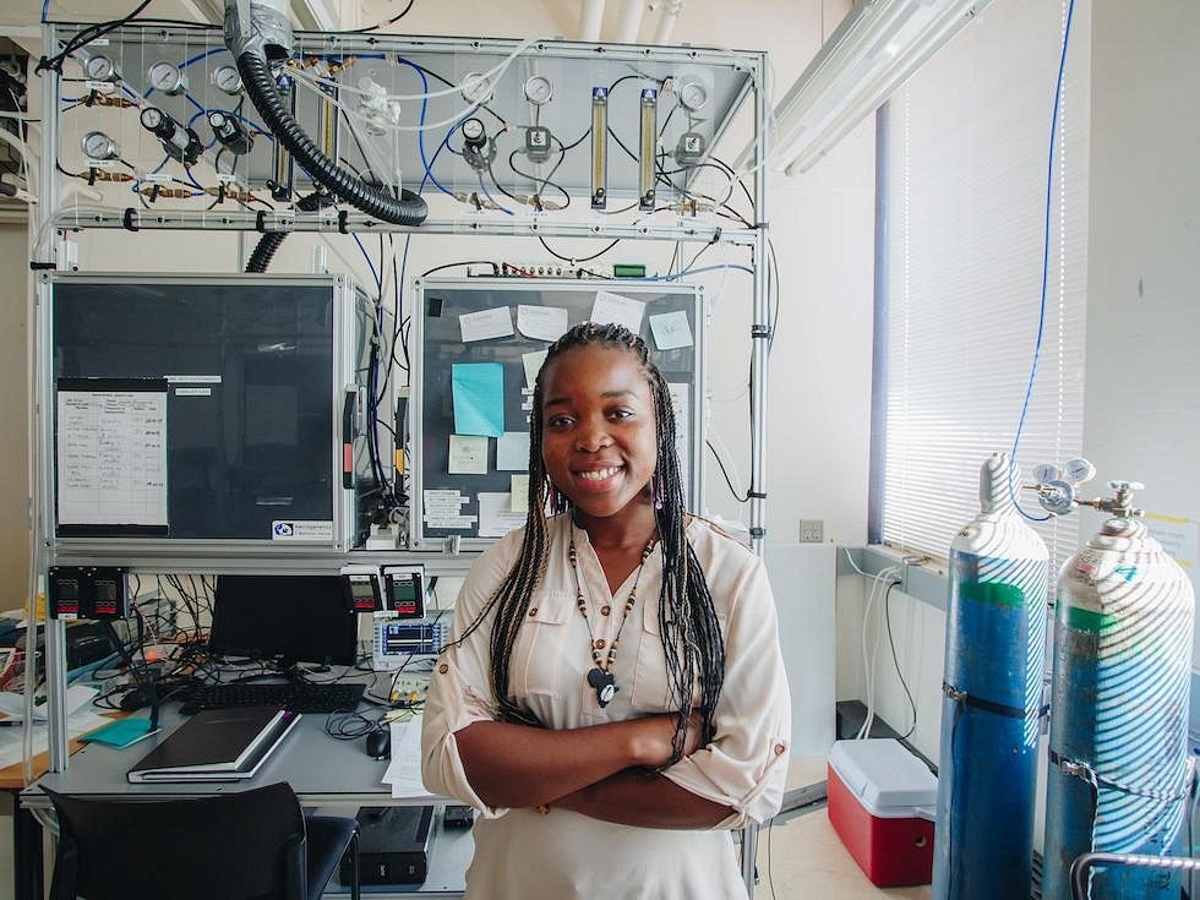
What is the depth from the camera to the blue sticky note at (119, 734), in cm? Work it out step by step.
Opposite edges: (88, 744), (148, 716)
True size parallel to the image plane ~ 18.5 cm
Size in the image = sqrt((148 - 88)**2 + (744 - 716)**2) = 66 px
Focal length ~ 590 px
Distance = focal length * true size / size in the image = 590 * 18.5 / 66 = 165.4 cm
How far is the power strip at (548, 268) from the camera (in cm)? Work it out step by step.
Opposite edges: (500, 272), (610, 276)
True size parallel to the image plane ~ 31.9 cm
Size in the image = sqrt((610 - 500)**2 + (276 - 272)**2) = 110 px
Distance = focal length * true size / size in the image = 590 * 31.9 / 110 = 171.1 cm
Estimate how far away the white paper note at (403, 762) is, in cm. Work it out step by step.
Opposite edges: (397, 720), (408, 799)
True size parallel to the image plane ~ 20.3 cm
Size in the image = sqrt((408 - 397)**2 + (799 - 720)**2) = 80 px
Distance = focal length * true size / size in the image = 590 * 20.3 / 80 = 149.7 cm
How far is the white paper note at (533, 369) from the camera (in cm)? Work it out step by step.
Opposite edges: (541, 350), (526, 389)
True size parallel to the image plane ~ 11.3 cm
Size in the image = sqrt((541 - 526)**2 + (389 - 350)**2) = 42 px
Distance = focal length * true size / size in the image = 590 * 11.3 / 42 = 158.7 cm
